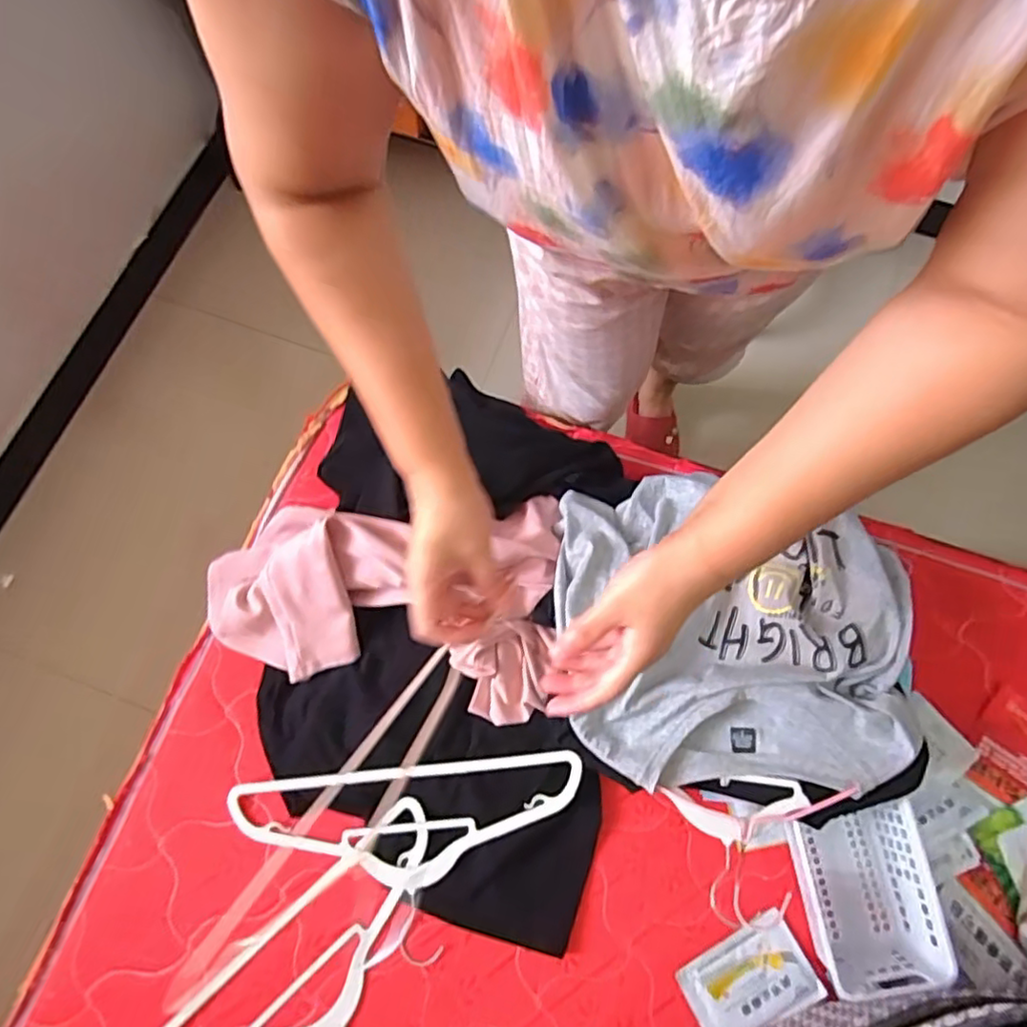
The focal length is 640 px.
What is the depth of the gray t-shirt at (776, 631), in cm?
74.2
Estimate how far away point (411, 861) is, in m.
0.696
